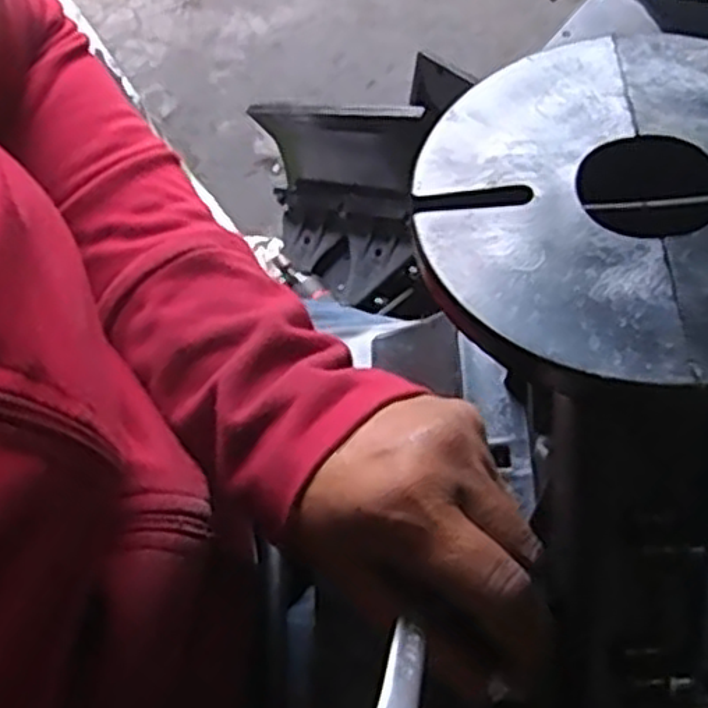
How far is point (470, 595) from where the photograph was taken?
0.258 metres

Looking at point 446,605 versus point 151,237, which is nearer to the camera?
point 446,605

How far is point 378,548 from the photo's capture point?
27.0 cm

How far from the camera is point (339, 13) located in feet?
4.398

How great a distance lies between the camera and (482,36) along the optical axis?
126.3cm

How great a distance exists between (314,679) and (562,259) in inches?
9.27

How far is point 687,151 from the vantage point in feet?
0.733

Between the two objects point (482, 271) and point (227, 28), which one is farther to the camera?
point (227, 28)

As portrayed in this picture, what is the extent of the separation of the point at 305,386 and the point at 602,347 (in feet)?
0.422

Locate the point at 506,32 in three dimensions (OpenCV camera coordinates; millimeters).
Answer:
(221, -462, 1259)

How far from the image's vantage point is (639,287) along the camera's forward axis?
20.0 cm

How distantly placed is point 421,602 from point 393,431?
5.5 centimetres

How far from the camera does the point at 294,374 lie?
0.302 metres

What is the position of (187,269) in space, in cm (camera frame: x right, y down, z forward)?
(-6.4, -3.2, 33.8)

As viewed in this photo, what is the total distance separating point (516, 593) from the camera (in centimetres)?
25.5

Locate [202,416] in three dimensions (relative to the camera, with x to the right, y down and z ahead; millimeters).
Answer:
(-55, 23, 318)

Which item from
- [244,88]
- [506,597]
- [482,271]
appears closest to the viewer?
[482,271]

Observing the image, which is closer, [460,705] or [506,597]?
[506,597]

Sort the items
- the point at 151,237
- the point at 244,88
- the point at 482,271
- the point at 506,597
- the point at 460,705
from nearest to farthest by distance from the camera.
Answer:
the point at 482,271 < the point at 506,597 < the point at 460,705 < the point at 151,237 < the point at 244,88

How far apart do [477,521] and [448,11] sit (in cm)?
118.9

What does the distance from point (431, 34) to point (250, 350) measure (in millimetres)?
1092

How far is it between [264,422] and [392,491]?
5.7cm

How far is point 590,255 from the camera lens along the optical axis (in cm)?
20.7
